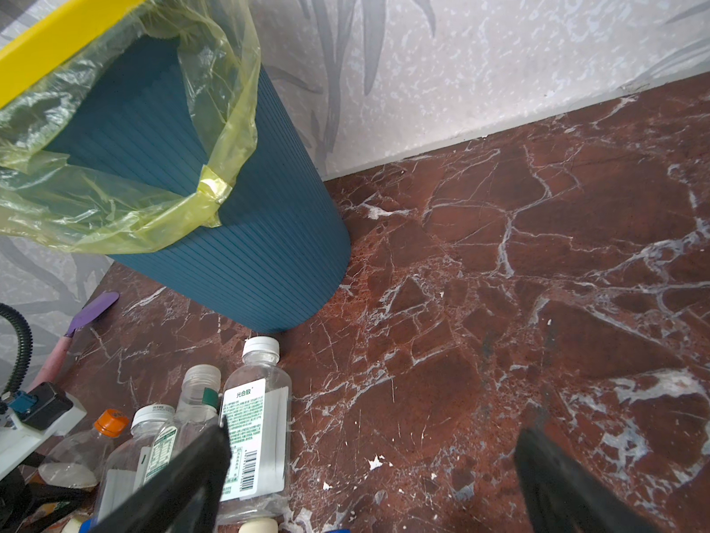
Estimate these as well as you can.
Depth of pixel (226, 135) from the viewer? 21 centimeters from the camera.
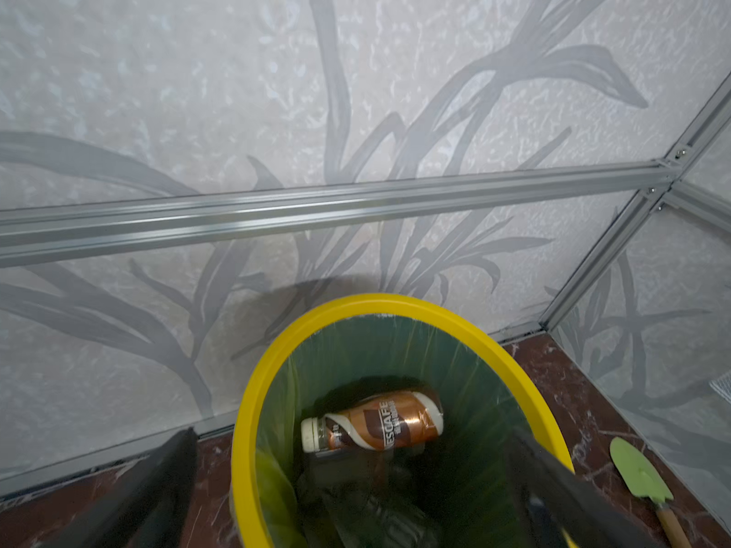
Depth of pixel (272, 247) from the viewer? 37 centimeters from the camera.
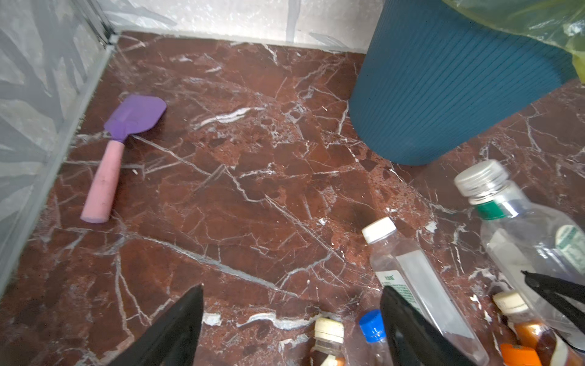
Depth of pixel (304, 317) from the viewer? 25 centimeters from the camera.
